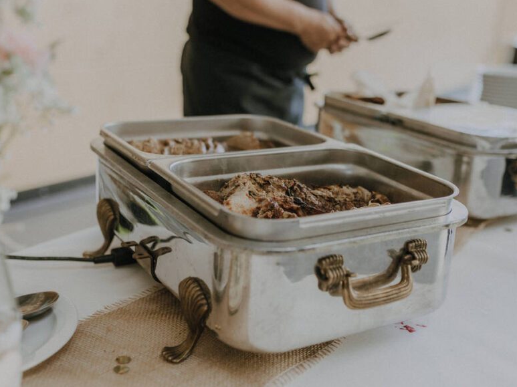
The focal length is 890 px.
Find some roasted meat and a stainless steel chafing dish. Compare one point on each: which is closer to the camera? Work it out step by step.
Roasted meat: pixel (289, 196), depth: about 113.8 cm
Stainless steel chafing dish: pixel (281, 254), depth: about 96.2 cm
Comparison: 96.2 < 113.8
Closer to the camera: stainless steel chafing dish
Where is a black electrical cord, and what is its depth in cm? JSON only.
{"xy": [112, 257], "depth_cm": 122.2}
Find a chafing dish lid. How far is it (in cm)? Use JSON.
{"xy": [469, 124], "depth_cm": 152.5}
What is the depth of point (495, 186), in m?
1.450
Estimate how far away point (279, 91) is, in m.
1.950
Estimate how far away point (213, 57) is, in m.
1.877
